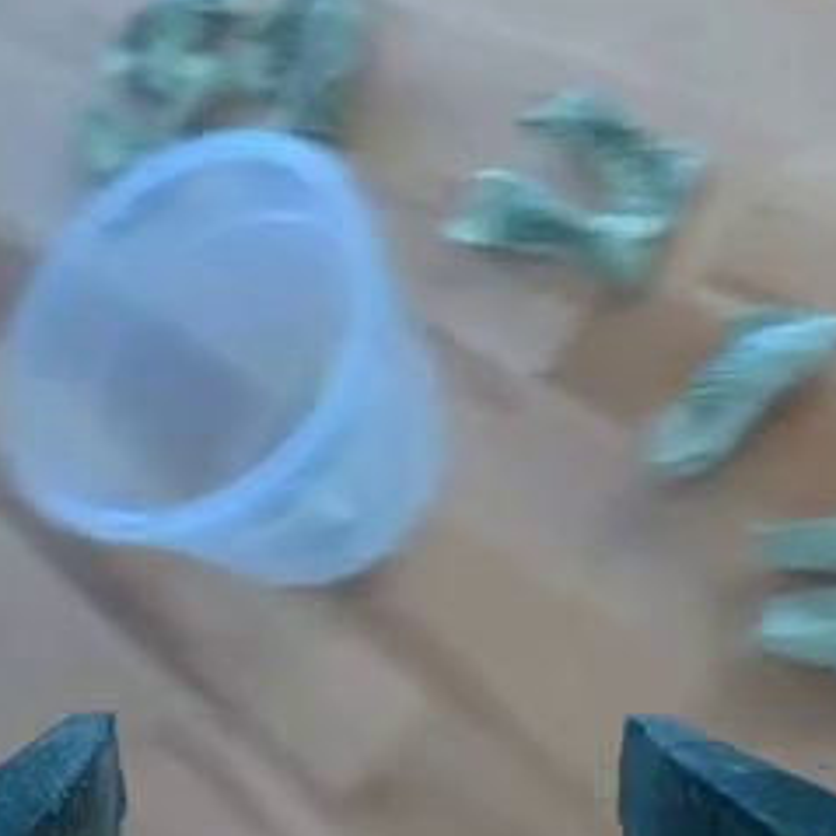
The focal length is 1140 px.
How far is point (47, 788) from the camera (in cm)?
8.8
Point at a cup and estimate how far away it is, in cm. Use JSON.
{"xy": [208, 351], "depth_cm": 34.1}
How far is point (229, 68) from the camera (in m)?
0.41
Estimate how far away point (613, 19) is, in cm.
34.0
